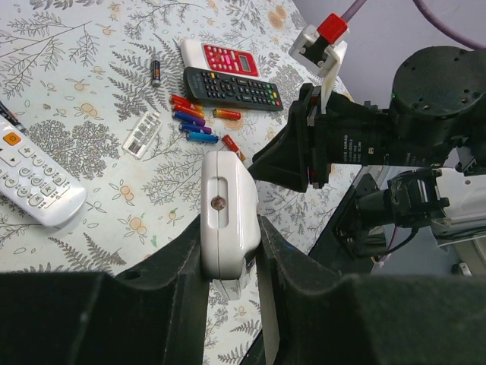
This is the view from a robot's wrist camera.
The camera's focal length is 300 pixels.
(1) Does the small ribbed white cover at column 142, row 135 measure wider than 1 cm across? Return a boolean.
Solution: True
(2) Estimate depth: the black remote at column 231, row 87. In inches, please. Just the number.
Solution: 16.5
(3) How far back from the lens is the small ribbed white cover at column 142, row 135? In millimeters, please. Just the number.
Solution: 340
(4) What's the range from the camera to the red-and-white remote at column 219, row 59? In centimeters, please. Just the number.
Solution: 42.8
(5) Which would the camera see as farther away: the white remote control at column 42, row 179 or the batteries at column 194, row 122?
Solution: batteries
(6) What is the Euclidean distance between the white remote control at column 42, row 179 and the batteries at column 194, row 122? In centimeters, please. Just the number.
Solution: 18.9
